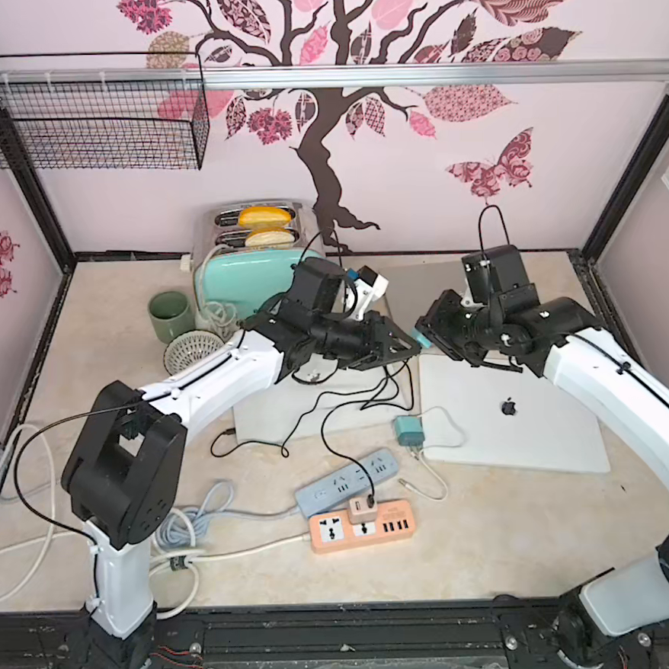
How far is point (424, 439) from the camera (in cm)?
93.5
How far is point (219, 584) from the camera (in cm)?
81.0
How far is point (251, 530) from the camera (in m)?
0.860
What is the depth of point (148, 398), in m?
0.518
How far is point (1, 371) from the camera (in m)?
0.987
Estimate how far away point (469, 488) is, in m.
0.897
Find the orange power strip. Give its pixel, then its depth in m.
(394, 521), 0.838 m
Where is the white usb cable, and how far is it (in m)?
(419, 449), 0.930 m
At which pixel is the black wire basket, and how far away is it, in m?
(146, 107), 0.952 m
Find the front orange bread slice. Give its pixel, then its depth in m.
(260, 238), 1.000 m
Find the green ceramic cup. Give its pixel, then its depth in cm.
(171, 315), 105.6 cm
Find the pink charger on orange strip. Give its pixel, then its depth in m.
(359, 512), 0.806 m
